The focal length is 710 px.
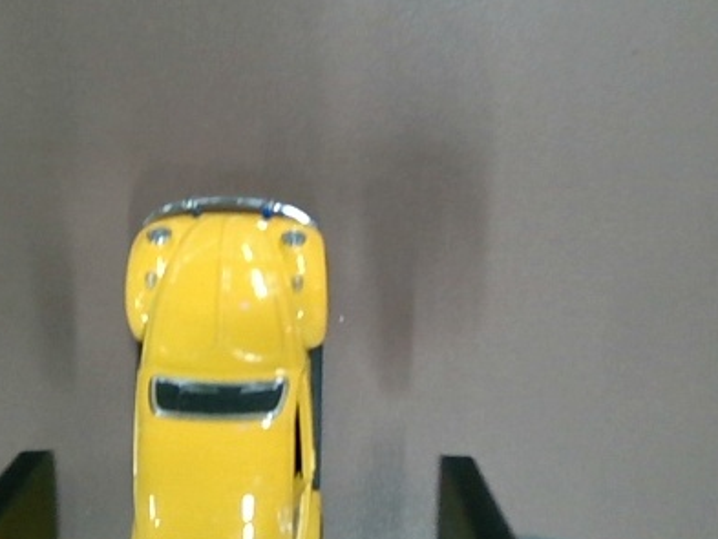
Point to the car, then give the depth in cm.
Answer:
[225,421], 13.9 cm

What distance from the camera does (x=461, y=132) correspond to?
0.554 ft

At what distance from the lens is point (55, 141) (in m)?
0.161

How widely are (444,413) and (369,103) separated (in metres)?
0.079

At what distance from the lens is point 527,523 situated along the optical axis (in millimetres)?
188

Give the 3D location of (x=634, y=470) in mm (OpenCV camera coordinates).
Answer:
(69, 50, 188)

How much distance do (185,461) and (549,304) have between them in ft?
0.308

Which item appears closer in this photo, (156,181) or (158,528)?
(158,528)

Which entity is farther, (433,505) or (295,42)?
(433,505)

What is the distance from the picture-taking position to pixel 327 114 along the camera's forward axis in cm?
16.6

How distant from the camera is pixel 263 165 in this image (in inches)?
6.55

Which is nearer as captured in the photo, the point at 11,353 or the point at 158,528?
the point at 158,528

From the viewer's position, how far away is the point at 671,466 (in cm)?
18.8

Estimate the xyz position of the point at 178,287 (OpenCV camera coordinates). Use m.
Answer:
(-0.037, 0.004, 0.141)

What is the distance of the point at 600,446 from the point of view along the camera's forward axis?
0.609ft

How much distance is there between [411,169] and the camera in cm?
16.9

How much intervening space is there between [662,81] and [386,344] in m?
0.091

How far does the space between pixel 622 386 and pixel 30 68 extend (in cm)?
16.3
